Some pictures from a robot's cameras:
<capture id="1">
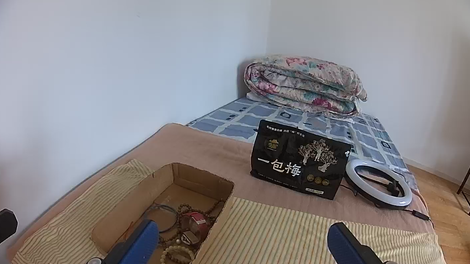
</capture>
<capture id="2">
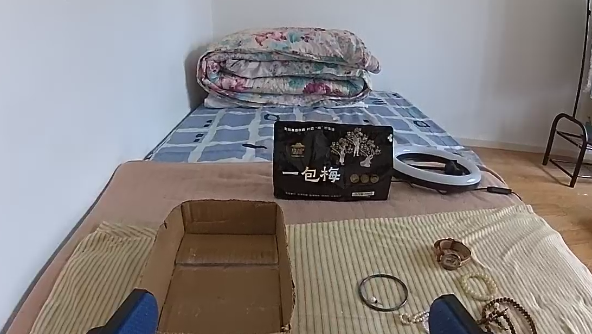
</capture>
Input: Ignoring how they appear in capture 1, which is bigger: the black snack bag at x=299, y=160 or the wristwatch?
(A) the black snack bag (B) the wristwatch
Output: (A)
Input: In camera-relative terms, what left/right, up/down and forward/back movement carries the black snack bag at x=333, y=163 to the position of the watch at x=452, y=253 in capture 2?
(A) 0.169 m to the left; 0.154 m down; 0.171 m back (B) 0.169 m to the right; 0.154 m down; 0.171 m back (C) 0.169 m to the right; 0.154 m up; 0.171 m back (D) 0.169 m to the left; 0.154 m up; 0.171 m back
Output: (B)
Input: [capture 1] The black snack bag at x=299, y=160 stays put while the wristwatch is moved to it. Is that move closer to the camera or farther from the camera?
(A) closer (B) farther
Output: (B)
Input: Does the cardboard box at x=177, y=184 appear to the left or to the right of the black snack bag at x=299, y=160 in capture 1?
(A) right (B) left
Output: (B)
